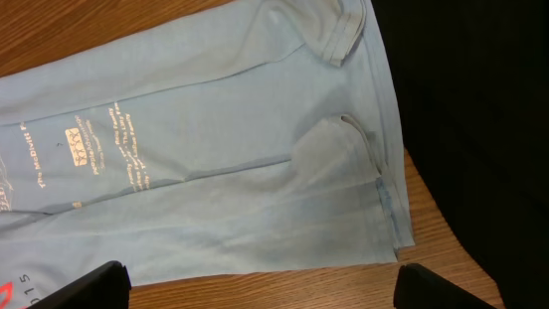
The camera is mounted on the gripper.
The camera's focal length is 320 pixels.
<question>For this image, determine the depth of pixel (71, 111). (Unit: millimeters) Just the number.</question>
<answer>333</answer>
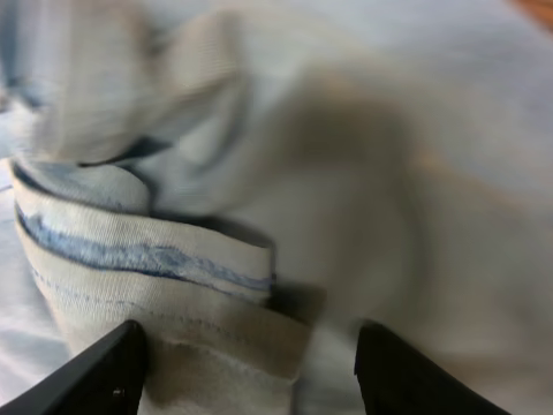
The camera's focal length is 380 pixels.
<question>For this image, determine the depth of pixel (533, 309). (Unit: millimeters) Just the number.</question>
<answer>110</answer>
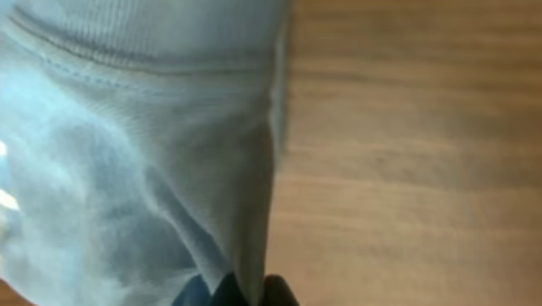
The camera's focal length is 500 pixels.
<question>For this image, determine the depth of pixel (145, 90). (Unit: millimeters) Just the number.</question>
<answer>133</answer>
